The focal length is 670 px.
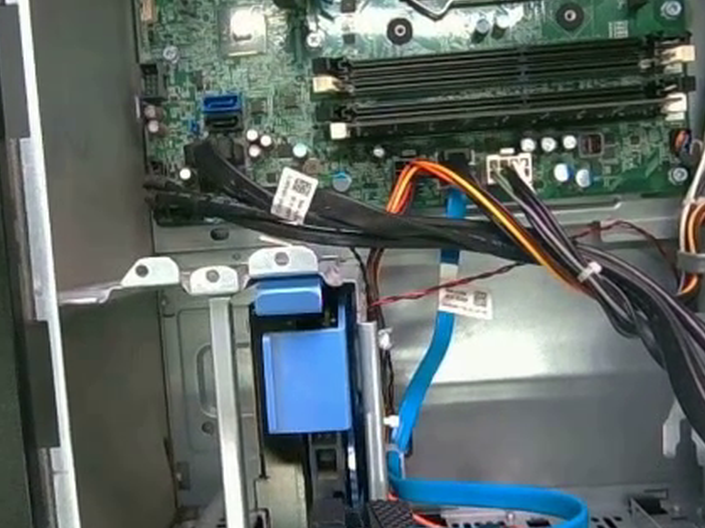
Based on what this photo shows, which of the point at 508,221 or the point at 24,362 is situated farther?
the point at 508,221

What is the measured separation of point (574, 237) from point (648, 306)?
53mm

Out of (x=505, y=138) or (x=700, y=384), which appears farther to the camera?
(x=505, y=138)

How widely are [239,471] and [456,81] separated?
0.199 m

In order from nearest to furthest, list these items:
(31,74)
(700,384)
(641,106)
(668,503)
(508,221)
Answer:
(31,74), (700,384), (508,221), (641,106), (668,503)

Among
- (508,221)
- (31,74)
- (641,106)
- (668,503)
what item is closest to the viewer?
(31,74)

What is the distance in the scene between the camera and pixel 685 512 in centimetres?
32.0

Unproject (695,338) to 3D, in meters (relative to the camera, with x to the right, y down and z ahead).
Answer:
(0.119, 0.026, 0.236)

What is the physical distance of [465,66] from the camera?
299 mm

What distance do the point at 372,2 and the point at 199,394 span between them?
0.665 feet

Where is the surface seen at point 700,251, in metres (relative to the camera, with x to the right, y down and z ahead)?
(0.146, -0.005, 0.287)

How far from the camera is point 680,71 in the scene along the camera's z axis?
300mm

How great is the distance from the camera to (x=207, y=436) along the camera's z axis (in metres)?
0.326

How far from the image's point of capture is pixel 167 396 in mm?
324

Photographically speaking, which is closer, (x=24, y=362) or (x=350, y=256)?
(x=24, y=362)

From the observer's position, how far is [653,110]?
29.2cm

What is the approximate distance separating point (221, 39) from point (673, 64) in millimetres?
199

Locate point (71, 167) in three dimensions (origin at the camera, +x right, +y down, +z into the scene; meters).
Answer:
(-0.095, -0.033, 0.220)

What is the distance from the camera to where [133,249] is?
284 mm

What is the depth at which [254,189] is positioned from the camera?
24.5 centimetres

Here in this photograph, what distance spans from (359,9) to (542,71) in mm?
86

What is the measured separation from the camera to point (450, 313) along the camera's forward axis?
264mm
